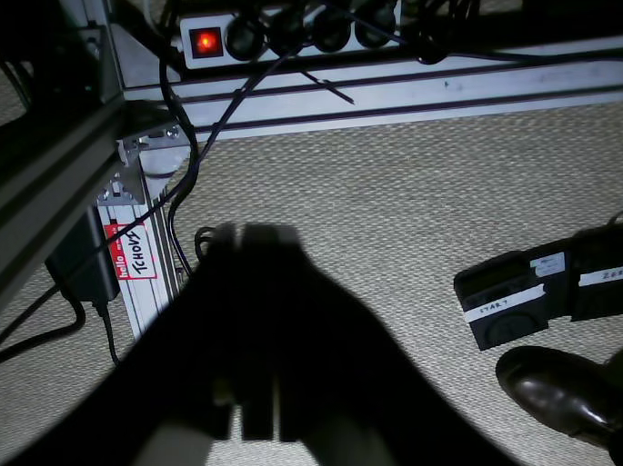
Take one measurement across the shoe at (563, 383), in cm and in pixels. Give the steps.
True size ≈ 11.2 cm
Edge pixels: (546, 425), (575, 355)
Size in the image = sqrt((575 - 546)^2 + (425 - 355)^2) = 76 px
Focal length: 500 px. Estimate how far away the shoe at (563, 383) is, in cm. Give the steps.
Depth = focal length * true size / size in the image = 500 * 11.2 / 76 = 73.7 cm
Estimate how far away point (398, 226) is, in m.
0.67
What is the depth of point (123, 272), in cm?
68.9
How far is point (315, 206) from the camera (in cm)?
65.9
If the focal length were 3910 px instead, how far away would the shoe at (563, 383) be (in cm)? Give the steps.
Depth = focal length * true size / size in the image = 3910 * 11.2 / 76 = 576.2 cm
